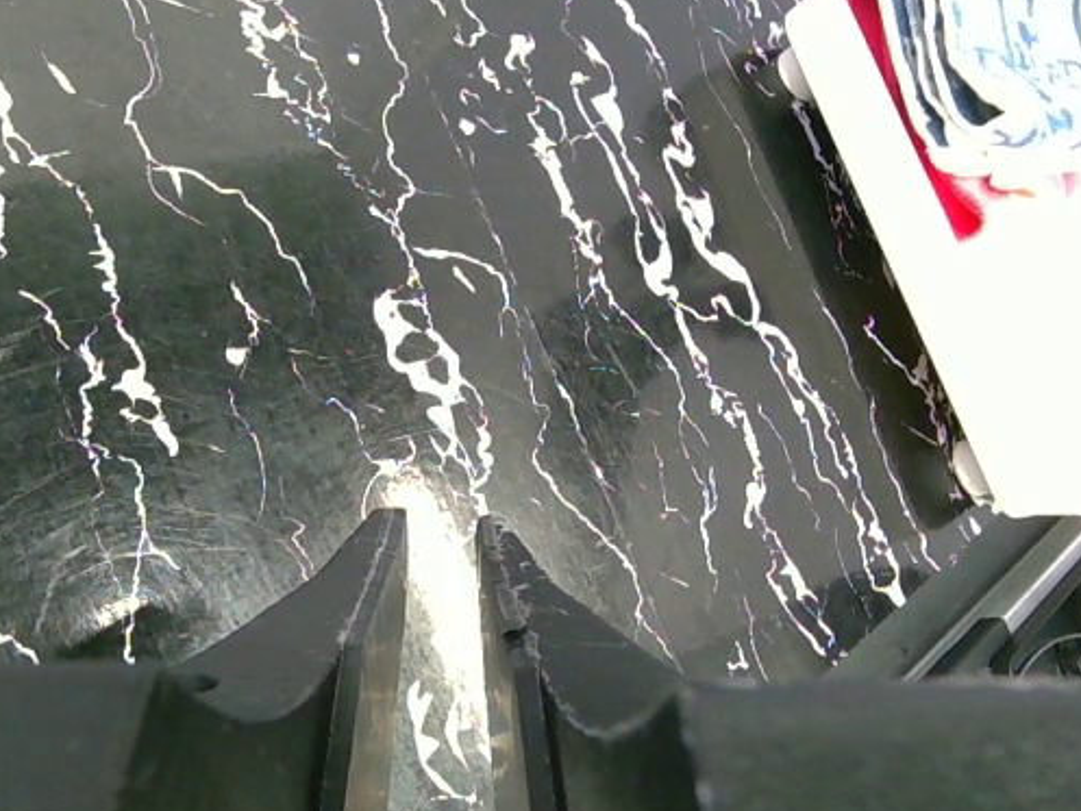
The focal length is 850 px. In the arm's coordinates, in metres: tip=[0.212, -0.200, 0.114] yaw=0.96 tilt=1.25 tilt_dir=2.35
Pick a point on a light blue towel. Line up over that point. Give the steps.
Light blue towel: pixel (1016, 22)
Going straight down, the gripper lands at: (252, 609)
Offset right in the picture: about 0.329 m
Offset up in the picture: about 0.301 m
Picture right, in the arm's axes = (cos(yaw), sin(yaw)) = (cos(0.96), sin(0.96)) = (0.574, 0.819)
Picture up, in the arm's axes = (-sin(yaw), cos(yaw)) = (-0.819, 0.574)
Move = offset right * picture right + offset up * picture up = 0.329 * (0.574, 0.819) + 0.301 * (-0.819, 0.574) = (-0.058, 0.442) m
Goal = tip + move = (0.212, -0.200) + (-0.058, 0.442) = (0.154, 0.242) m
Length of the move = sqrt((-0.058)^2 + 0.442^2) = 0.446 m
Lined up already (within 0.02 m)? 0.446 >= 0.02, so no
